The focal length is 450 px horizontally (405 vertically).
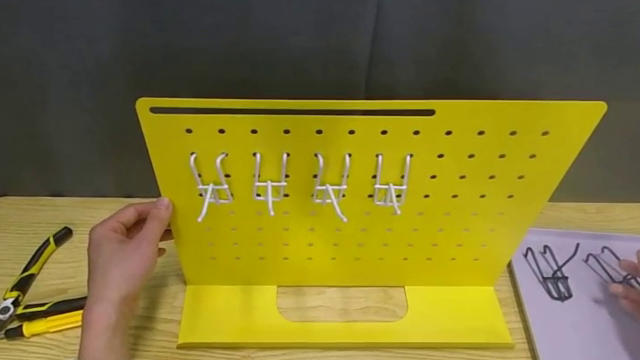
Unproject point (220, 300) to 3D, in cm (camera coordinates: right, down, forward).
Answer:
(-11.1, 14.8, 48.6)

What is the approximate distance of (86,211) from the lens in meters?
0.578

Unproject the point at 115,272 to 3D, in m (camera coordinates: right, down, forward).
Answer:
(-0.167, 0.083, 0.350)

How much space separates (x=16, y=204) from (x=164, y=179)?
1.093 ft

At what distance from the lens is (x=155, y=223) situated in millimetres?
387

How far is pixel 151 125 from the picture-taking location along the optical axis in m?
0.347

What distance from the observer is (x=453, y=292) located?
0.518m

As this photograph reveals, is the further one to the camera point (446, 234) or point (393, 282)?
point (393, 282)

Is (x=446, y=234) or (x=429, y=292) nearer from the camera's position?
(x=446, y=234)

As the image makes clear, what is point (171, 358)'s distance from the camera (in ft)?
1.447

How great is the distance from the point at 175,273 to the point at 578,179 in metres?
0.526

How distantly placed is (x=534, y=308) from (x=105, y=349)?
0.442 metres

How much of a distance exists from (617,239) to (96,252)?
1.979ft

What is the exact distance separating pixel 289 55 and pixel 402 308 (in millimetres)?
321

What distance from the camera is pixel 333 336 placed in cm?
46.7

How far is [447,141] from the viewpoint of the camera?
0.378m

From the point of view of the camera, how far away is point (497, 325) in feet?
1.613

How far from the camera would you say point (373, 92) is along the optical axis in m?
0.489

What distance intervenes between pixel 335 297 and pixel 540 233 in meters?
0.283

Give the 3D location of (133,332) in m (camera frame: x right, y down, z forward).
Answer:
(-0.200, 0.180, 0.458)
